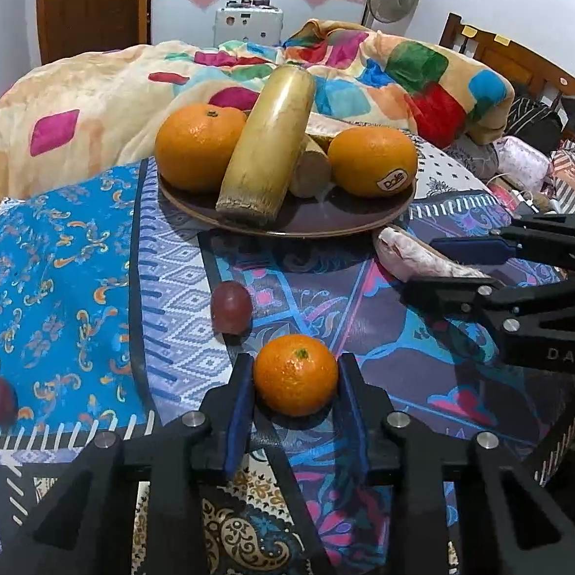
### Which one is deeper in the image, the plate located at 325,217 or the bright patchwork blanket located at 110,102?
the bright patchwork blanket

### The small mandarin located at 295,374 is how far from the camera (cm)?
10.2 cm

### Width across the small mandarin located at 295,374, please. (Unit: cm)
3.1 cm

